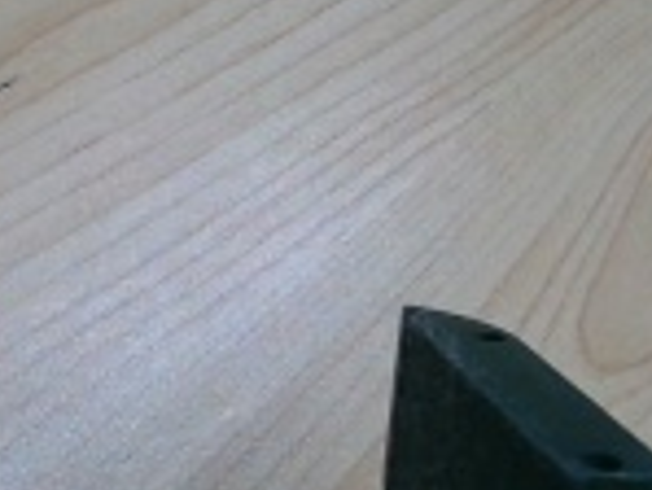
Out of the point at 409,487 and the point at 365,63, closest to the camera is the point at 409,487.
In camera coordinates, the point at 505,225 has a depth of 17.6 cm.
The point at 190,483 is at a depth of 13.5 cm.
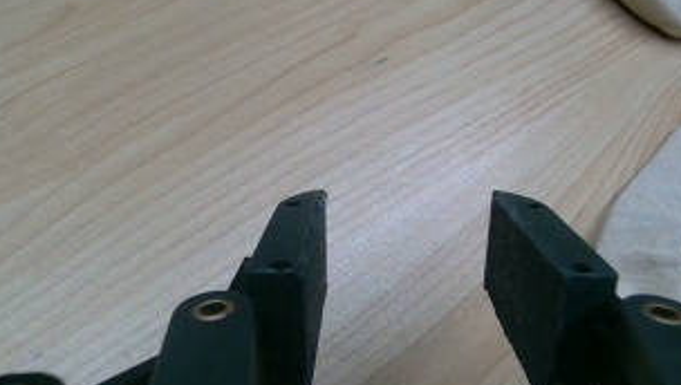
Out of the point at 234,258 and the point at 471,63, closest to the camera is the point at 234,258.
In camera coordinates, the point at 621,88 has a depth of 20.0 cm.
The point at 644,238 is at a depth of 15.6 cm.
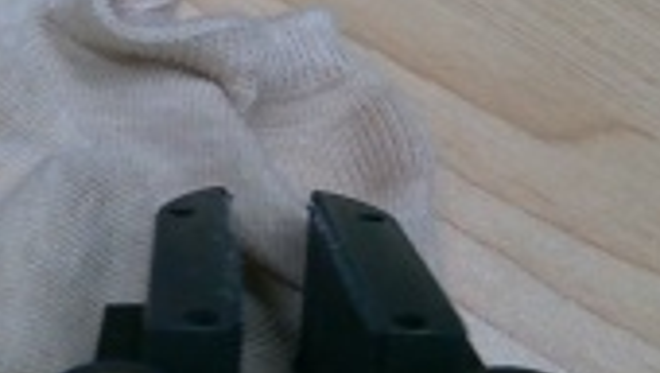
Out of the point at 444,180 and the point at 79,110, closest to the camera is the point at 79,110.
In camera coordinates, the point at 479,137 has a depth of 13.7 cm.
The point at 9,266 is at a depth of 9.1 cm.
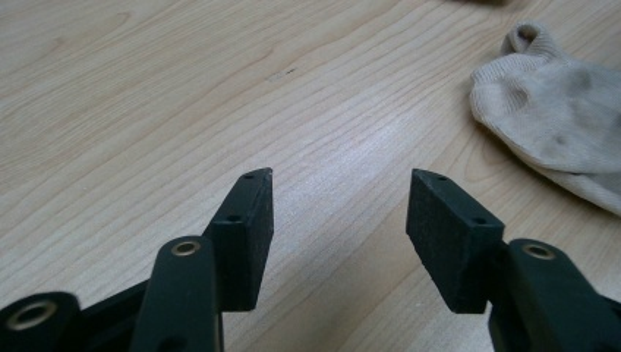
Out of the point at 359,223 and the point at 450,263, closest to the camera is the point at 450,263.
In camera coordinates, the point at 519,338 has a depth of 6.0 cm.
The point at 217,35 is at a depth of 19.8 cm.
